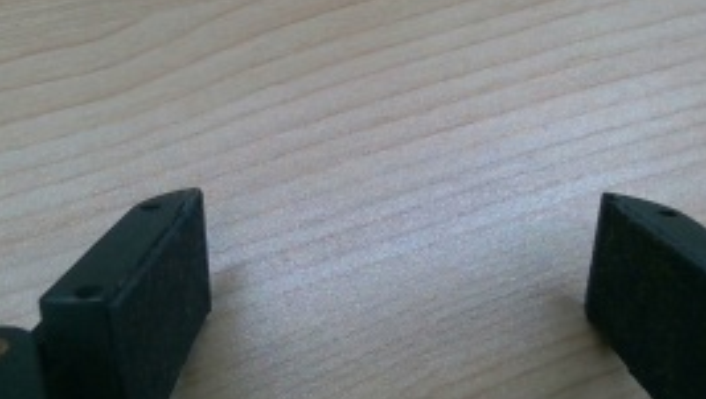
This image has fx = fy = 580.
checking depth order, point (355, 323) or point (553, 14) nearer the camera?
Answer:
point (355, 323)
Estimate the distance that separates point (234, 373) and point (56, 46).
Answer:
about 9.1 cm
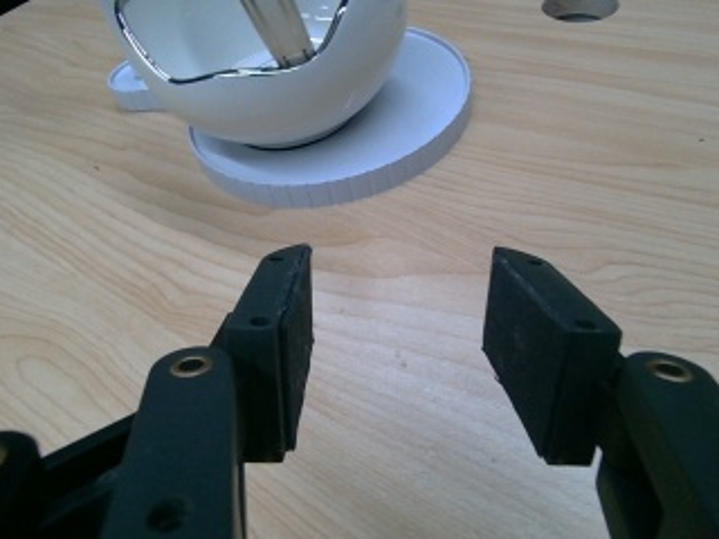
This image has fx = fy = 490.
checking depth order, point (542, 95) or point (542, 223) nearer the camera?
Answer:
point (542, 223)
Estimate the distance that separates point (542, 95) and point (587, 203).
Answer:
about 9.0 cm
